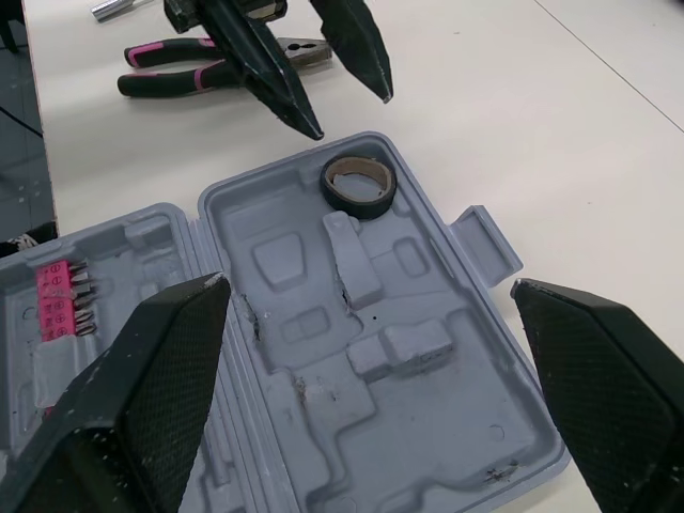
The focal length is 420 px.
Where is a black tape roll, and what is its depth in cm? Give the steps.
Location: (343, 166)
Endpoints: (322, 172), (392, 199)
Size in pixels = √((392 - 322)² + (199 - 172)²) = 75 px
Physical size ≈ 4.4 cm
Distance from the camera = focal length × physical size / size in pixels = 420 × 4.4 / 75 = 24.6 cm
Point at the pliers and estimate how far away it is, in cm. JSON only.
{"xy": [302, 52], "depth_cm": 29.5}
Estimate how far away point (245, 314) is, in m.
0.205
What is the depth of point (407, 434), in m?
0.191
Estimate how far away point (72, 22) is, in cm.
35.4
